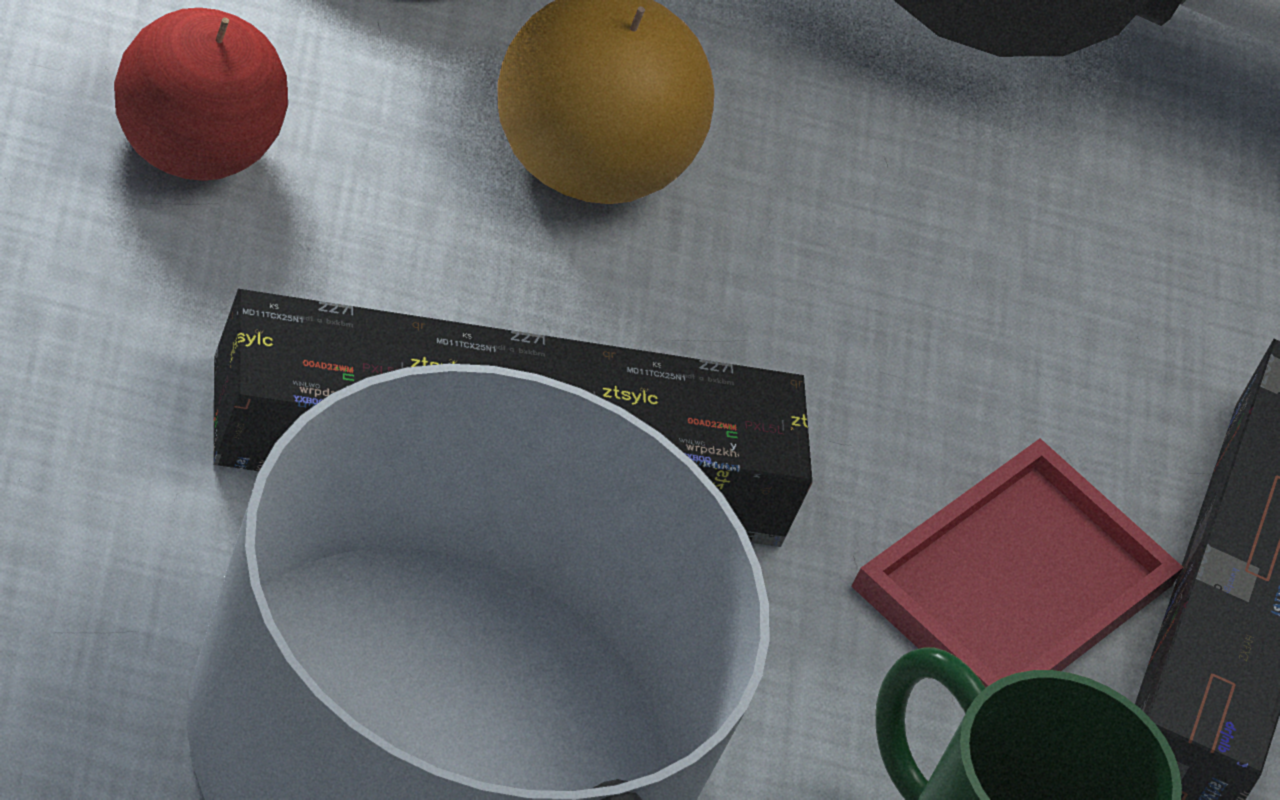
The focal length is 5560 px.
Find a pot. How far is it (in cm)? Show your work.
Pixel: (477, 604)
Opposite edges: (223, 582), (763, 582)
Apparent size = 763 - 223 = 540 px
Actual size ≈ 17.2 cm
Depth = focal length * actual size / apparent size = 5560 * 17.2 / 540 = 177.1 cm
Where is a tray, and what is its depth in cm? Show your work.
Pixel: (1019, 570)
Opposite edges: (957, 498), (1078, 656)
Apparent size = sqrt((1078 - 957)^2 + (656 - 498)^2) = 199 px
Actual size ≈ 7.2 cm
Depth = focal length * actual size / apparent size = 5560 * 7.2 / 199 = 201.2 cm
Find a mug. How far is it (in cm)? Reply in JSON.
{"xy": [1026, 738], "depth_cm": 180.2}
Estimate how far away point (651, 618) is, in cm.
183.0
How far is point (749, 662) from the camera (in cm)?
175.6
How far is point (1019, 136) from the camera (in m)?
2.066
